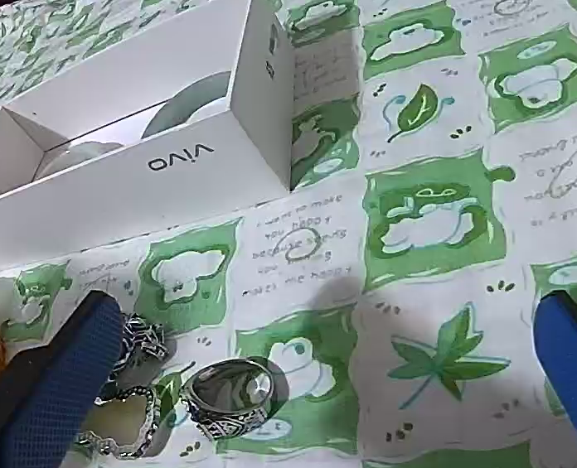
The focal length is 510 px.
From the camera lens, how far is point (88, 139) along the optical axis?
289 millimetres

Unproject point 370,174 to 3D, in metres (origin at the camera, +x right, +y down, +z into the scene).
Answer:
(0.028, -0.021, 0.175)

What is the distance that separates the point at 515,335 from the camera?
122 millimetres

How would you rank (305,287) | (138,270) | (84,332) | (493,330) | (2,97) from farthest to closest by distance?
(2,97) → (138,270) → (305,287) → (493,330) → (84,332)

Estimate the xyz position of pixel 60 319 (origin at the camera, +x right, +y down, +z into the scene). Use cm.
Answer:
(-10.1, 4.0, 20.8)

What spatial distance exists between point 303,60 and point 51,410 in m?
0.202

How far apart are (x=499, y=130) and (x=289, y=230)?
8.0 cm

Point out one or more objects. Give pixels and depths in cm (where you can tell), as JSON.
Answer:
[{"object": "heart-shaped pendant", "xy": [124, 420], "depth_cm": 16.0}, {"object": "green-and-white tablecloth", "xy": [438, 227], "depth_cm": 15.1}, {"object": "wide silver ring", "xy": [235, 398]}]

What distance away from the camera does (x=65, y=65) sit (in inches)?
15.23

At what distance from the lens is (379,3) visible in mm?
237

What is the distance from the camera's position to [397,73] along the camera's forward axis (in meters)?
0.199

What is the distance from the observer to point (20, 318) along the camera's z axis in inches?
8.75

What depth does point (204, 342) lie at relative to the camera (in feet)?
0.554

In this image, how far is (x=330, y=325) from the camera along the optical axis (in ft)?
0.492

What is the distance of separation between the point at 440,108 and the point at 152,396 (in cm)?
14.5

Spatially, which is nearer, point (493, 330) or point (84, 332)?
point (84, 332)

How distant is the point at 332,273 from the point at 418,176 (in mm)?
44
